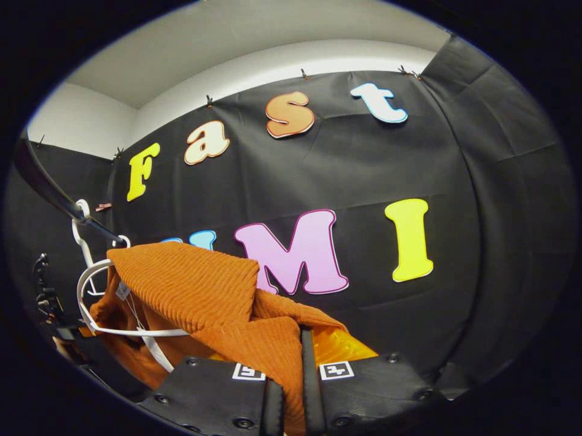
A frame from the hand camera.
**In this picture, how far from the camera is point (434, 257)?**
~0.486 meters

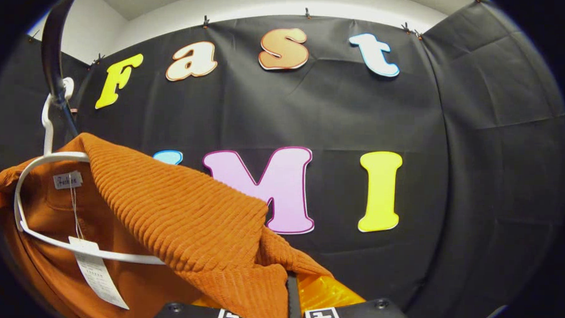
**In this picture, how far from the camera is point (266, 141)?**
~0.603 meters

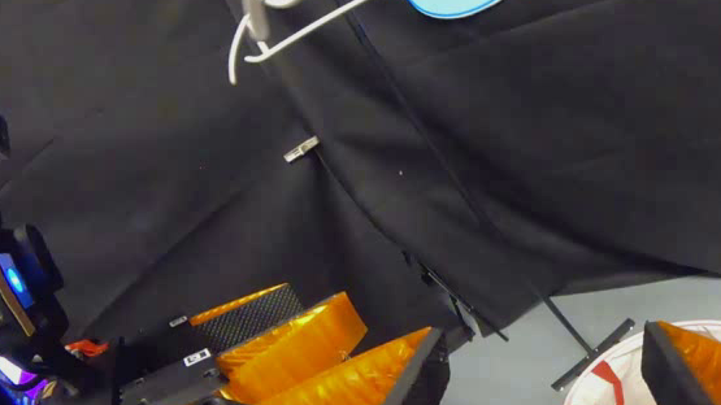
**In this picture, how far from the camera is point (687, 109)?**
~0.520 meters

